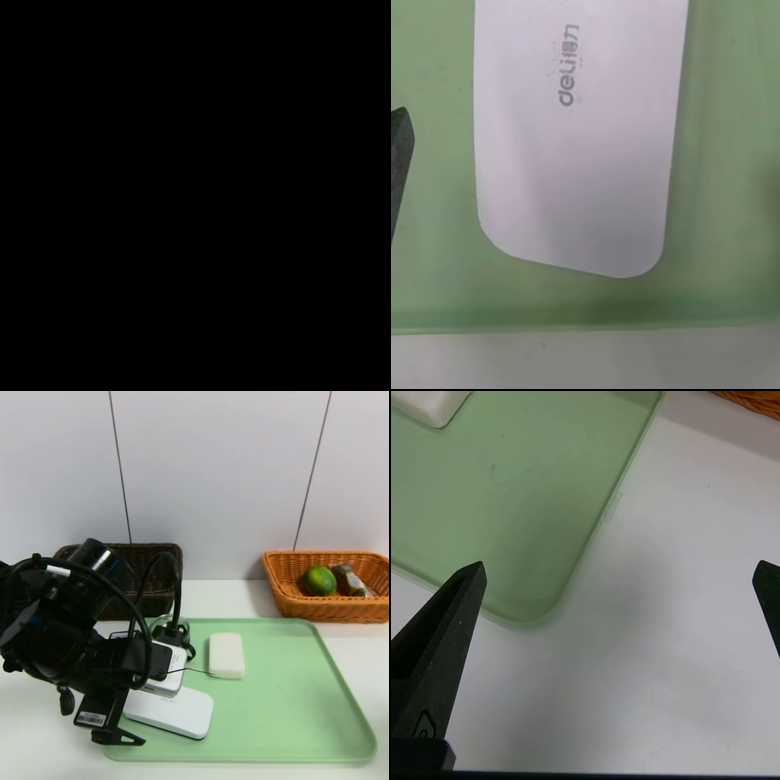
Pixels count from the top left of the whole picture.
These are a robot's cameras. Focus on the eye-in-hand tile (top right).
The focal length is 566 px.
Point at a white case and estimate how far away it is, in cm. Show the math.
Location: (581, 59)
Opposite edges: (473, 36), (682, 58)
Size in pixels = sqrt((682 - 473)^2 + (58 - 36)^2) = 210 px
Actual size: about 6.0 cm
Depth = focal length * actual size / size in pixels = 566 * 6.0 / 210 = 16.2 cm
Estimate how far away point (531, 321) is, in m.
0.22
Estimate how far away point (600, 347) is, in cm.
21.3
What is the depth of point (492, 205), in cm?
17.8
